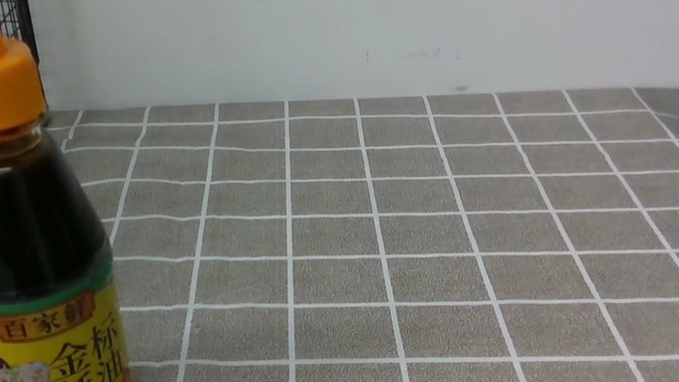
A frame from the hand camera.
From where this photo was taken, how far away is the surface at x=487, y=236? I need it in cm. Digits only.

45.6

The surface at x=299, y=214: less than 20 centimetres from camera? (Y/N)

N.

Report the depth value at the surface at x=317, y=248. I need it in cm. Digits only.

44.3

